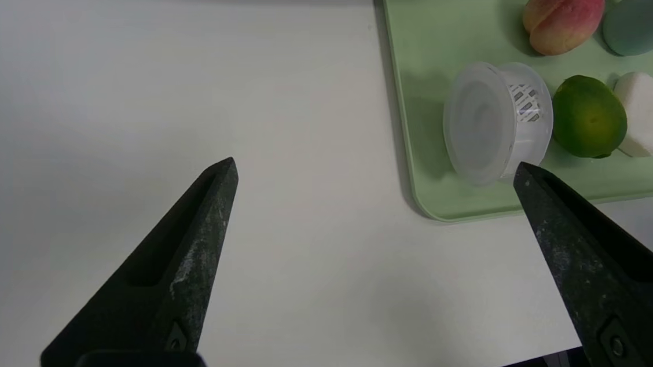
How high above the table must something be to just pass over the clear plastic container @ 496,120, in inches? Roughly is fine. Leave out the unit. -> 4
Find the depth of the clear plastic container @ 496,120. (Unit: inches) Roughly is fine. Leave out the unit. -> 11
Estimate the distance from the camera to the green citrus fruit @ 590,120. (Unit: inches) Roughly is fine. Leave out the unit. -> 14
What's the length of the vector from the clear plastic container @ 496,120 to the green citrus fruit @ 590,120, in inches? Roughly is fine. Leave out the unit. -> 5
